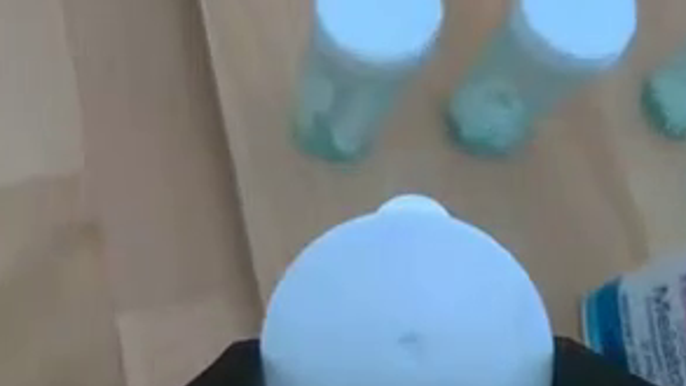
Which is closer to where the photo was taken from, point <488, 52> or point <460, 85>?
Point <488, 52> is nearer.
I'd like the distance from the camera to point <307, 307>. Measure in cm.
Around 10 cm.
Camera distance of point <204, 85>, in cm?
Around 26 cm.
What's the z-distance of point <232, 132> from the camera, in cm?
Looks like 21 cm.
